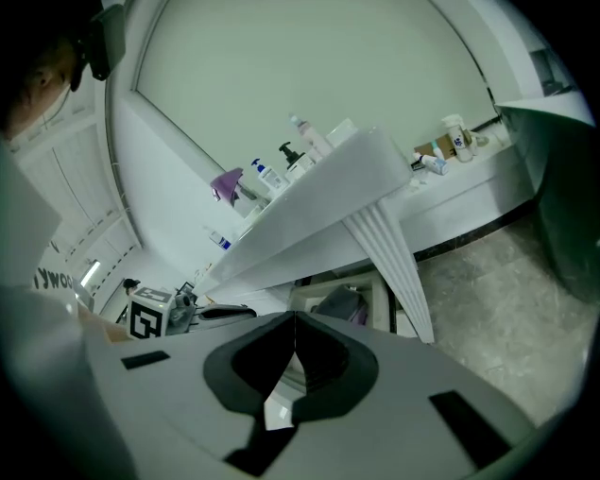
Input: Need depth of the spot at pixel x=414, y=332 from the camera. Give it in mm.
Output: about 333 mm
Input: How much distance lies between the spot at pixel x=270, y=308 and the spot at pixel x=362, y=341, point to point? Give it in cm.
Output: about 44.6 cm
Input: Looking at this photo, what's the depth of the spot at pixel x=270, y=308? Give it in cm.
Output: about 45.0 cm
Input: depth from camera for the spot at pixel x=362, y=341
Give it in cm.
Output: about 6.3 cm
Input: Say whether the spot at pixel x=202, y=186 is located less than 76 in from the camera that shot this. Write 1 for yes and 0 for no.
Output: 1
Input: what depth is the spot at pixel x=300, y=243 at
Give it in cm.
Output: about 19.1 cm
